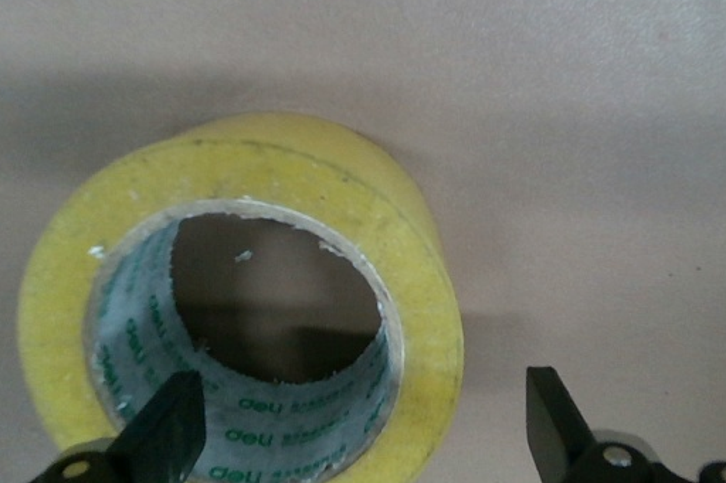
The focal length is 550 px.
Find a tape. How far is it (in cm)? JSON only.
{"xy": [333, 445], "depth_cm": 15.5}
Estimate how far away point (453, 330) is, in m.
0.135
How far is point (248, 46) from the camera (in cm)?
15.7
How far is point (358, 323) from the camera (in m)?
0.181
